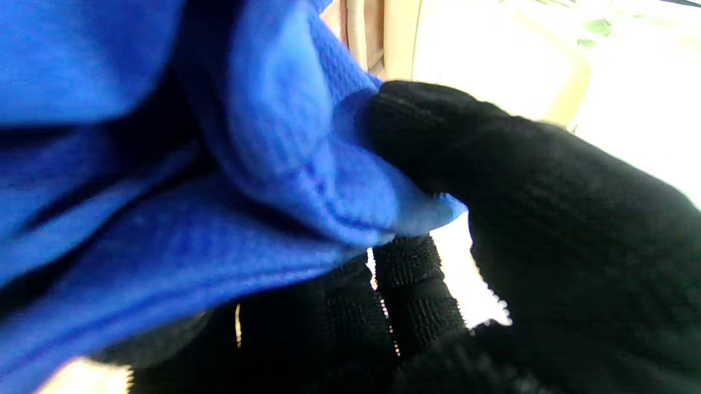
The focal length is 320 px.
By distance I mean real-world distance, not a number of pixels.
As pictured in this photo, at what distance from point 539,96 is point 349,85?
584 millimetres

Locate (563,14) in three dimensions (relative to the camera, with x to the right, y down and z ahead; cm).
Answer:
(51.4, -44.2, 77.0)

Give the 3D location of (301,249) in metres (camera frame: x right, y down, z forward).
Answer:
(-0.011, 0.012, 0.071)

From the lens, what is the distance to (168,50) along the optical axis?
6.9 centimetres

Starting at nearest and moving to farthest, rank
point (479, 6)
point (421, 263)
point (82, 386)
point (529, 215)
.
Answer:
point (529, 215), point (421, 263), point (82, 386), point (479, 6)

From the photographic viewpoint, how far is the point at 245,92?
6.3 cm

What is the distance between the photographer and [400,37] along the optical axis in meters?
0.340

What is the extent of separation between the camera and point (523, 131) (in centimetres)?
6.4

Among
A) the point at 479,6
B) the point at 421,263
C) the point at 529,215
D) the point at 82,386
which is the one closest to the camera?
the point at 529,215

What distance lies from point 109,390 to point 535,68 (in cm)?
73.5

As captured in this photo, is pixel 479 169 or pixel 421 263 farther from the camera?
pixel 421 263

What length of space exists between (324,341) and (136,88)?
77 mm

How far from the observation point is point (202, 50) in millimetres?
66

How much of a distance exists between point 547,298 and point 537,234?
1.1cm

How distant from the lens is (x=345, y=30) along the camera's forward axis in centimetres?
32.4

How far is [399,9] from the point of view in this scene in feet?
1.031

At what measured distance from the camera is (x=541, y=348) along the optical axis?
0.175ft

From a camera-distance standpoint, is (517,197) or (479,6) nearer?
(517,197)

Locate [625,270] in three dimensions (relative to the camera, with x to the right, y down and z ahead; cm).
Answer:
(4.4, 1.2, 5.1)

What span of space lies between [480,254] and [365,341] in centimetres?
4.4

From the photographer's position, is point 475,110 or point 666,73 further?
point 666,73

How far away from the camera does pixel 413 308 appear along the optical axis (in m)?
0.098

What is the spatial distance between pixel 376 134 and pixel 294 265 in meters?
0.037
